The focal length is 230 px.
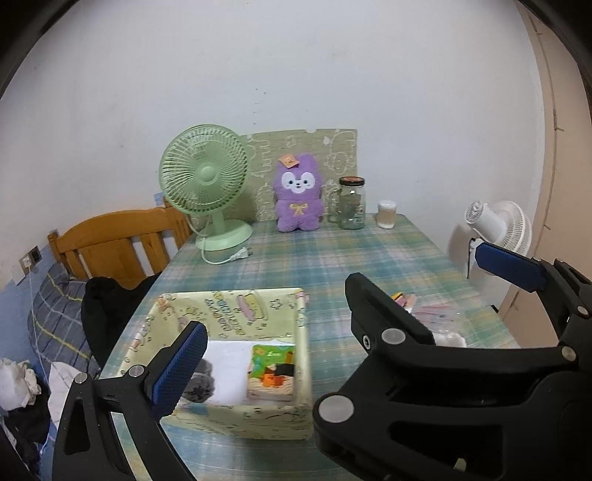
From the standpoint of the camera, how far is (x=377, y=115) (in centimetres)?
56.8

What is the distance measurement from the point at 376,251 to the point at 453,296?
215 millimetres

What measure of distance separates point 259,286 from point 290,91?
1.801 ft

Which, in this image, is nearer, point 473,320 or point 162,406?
point 162,406

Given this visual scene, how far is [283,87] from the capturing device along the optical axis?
0.522m

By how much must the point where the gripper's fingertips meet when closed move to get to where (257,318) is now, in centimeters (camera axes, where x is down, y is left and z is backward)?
(4.2, 5.2, -15.3)

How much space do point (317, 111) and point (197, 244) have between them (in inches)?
20.54

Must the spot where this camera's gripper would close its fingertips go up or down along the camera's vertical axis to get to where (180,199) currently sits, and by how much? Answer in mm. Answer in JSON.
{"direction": "up", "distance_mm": 170}

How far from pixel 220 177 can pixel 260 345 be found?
0.374 m

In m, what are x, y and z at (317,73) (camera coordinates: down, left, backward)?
(-0.538, -0.055, -0.499)

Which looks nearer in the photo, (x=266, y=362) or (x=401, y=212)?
(x=266, y=362)

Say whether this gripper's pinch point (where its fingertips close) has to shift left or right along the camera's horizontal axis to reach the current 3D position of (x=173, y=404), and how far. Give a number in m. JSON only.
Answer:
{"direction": "left", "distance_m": 0.050}

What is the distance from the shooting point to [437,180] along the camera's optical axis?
67.3 cm

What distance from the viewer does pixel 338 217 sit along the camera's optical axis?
639 millimetres

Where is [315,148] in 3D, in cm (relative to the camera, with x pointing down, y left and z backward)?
(-33.0, -5.0, -62.4)

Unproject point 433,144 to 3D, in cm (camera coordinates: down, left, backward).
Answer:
(-39.2, -46.2, -60.6)

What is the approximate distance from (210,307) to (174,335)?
7.5 centimetres

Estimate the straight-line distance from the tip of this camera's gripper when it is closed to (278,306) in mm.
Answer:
150

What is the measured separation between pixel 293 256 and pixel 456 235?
726 mm

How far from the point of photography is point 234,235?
2.014 ft

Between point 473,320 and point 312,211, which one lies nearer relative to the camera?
point 473,320

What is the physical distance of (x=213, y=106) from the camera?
0.535m

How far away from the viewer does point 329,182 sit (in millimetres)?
680

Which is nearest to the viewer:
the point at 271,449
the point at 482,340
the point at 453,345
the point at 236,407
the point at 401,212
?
the point at 236,407

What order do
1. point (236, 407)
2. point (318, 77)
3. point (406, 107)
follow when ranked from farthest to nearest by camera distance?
point (406, 107) > point (318, 77) > point (236, 407)

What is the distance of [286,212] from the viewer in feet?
2.018

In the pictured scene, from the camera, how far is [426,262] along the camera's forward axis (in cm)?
46.7
